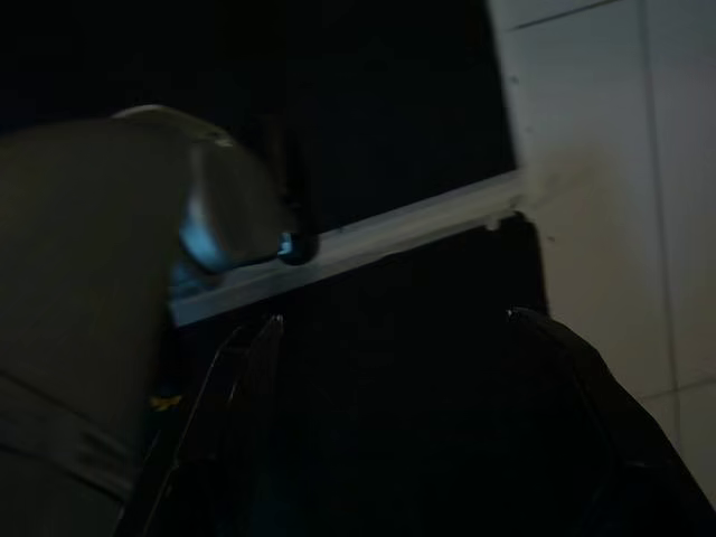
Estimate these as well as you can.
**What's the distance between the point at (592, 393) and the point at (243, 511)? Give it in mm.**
~64 mm

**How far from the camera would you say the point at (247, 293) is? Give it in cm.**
62.4 cm from the camera.

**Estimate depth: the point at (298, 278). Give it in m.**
The camera is 0.626 m from the point at (298, 278).

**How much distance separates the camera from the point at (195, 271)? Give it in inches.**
Estimated at 10.3 in.

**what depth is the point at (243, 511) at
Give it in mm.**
I'd estimate 80 mm.

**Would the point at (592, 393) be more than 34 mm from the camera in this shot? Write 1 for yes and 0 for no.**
1

